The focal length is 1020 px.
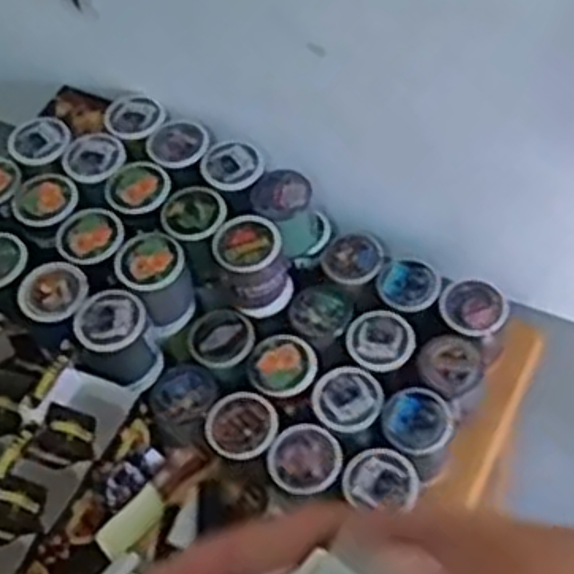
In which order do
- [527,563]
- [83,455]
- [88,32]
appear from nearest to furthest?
[527,563] → [83,455] → [88,32]

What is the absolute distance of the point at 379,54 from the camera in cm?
75.3

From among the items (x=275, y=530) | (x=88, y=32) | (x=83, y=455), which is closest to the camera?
(x=275, y=530)

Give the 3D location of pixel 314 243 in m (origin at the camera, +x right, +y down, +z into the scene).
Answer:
(0.025, -0.040, 0.913)

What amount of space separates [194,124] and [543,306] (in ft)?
1.16

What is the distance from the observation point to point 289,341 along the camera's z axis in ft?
2.83

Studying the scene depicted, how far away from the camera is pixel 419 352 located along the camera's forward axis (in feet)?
2.75

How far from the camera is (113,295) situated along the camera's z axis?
32.65 inches

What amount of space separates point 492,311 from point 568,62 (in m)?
0.25

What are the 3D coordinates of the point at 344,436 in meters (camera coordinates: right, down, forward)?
(0.047, 0.117, 0.831)

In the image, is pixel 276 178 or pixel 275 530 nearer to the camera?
pixel 275 530

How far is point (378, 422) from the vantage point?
2.677 ft

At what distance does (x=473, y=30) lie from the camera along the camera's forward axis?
2.265 ft

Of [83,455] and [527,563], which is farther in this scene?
[83,455]

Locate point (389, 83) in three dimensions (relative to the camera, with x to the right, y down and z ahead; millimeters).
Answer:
(79, -157, 770)

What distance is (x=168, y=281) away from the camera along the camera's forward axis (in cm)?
83.8

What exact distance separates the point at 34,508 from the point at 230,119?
14.19 inches

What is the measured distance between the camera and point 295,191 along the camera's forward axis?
86.9cm

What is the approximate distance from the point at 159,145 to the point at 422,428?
1.126ft

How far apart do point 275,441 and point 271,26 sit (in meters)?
0.33

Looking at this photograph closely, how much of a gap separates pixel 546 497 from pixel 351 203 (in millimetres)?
363

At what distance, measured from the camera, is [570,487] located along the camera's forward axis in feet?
3.36
